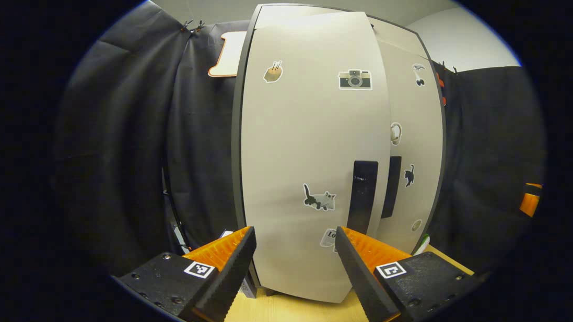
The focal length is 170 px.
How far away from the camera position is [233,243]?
11.5cm

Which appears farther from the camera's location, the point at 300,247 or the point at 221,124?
the point at 221,124

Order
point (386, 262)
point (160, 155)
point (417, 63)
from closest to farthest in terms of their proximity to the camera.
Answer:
1. point (386, 262)
2. point (417, 63)
3. point (160, 155)

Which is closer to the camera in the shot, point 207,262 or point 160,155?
point 207,262

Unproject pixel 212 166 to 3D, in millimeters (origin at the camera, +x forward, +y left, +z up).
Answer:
(672, 318, -30)

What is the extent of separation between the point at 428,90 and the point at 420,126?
0.12 metres

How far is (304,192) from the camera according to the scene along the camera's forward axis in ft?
0.93

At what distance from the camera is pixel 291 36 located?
0.811 feet

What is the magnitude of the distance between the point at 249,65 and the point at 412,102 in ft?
1.19

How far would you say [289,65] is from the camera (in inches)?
10.15

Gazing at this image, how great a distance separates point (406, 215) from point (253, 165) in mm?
372

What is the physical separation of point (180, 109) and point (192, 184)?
37.3 cm

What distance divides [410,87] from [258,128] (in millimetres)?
351

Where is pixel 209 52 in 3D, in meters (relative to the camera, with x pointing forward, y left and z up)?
(0.563, 0.374, 0.567)

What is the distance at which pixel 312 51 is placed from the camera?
24.2 centimetres

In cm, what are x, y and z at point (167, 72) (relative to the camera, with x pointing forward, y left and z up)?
(47.4, 51.4, 41.4)

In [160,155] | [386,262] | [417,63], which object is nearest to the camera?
[386,262]

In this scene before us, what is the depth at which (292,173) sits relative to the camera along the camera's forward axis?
0.28 m

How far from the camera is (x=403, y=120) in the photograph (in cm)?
27.6

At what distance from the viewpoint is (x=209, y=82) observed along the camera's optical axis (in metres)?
0.59

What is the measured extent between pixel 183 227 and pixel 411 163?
914 millimetres

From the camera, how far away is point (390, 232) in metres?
0.31

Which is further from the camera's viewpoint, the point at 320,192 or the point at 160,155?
the point at 160,155
